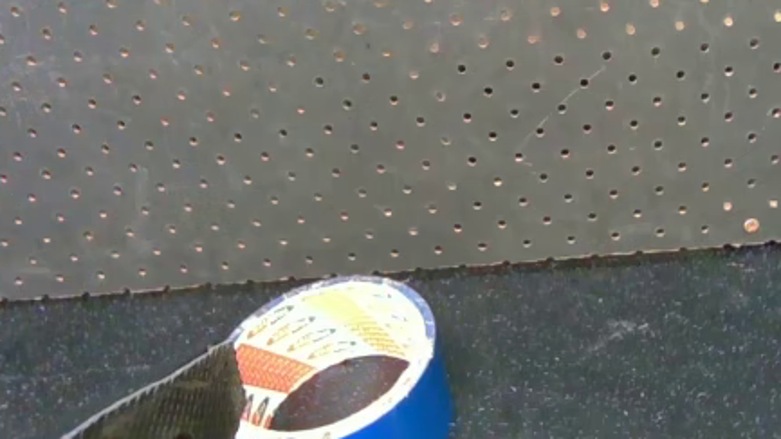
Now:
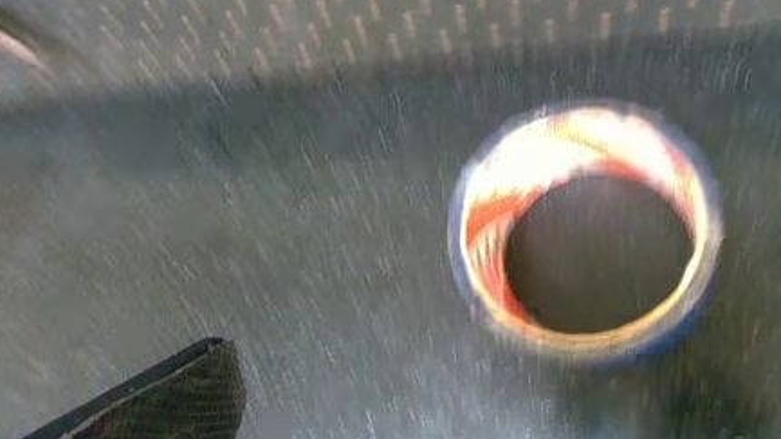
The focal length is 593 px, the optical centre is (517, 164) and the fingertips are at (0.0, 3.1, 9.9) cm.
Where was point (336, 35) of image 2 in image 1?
[177, 257]
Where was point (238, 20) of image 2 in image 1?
[94, 241]
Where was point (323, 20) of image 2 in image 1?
[170, 244]
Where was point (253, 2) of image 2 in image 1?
[115, 226]
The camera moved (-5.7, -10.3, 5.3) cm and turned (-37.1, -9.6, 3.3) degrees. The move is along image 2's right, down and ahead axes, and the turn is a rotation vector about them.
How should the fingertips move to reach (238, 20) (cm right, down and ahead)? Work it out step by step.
Same point in image 1: (94, 241)
Lens distortion: small
With the camera's turn undone = (94, 241) rotated by (37.1, 9.6, -3.3) degrees = (185, -137)
Shift in y = -137 - 20 = -157 px
Pixels from centre = -137 - 164 = -301 px
Depth = (focal length * move down - pixels from centre * move ahead) / shift = (593 * (-10.3) - (-301) * 5.3) / (-157) = (-6107.9 - (-1595.3)) / (-157) = -4512.6 / (-157) = 28.7 cm
Right of the camera = (x - centre x) * depth / focal length = (238 - 517) * 28.7 / 593 = -13.5 cm
Down from the camera = (y - centre y) * depth / focal length = (20 - 164) * 28.7 / 593 = -7.0 cm
Offset = (right, down, depth) - fingertips = (-13.5, -7.0, 28.7) - (0.0, 3.1, 9.9) = (-13.5, -10.1, 18.8) cm
If I closed now, would that point be between the fingertips? no
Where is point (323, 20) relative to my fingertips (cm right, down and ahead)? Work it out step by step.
Same point in image 1: (170, 244)
Lens distortion: small
With the camera's turn undone = (170, 244) rotated by (37.1, 9.6, -3.3) degrees = (256, -141)
Shift in y = -141 - 20 = -161 px
Pixels from centre = -141 - 164 = -305 px
Depth = (focal length * move down - pixels from centre * move ahead) / shift = (593 * (-10.3) - (-305) * 5.3) / (-161) = (-6107.9 - (-1616.5)) / (-161) = -4491.4 / (-161) = 27.9 cm
Right of the camera = (x - centre x) * depth / focal length = (323 - 517) * 27.9 / 593 = -9.1 cm
Down from the camera = (y - centre y) * depth / focal length = (20 - 164) * 27.9 / 593 = -6.8 cm
Offset = (right, down, depth) - fingertips = (-9.1, -6.8, 27.9) - (0.0, 3.1, 9.9) = (-9.1, -9.9, 18.0) cm
If I closed now, would that point be between the fingertips? no
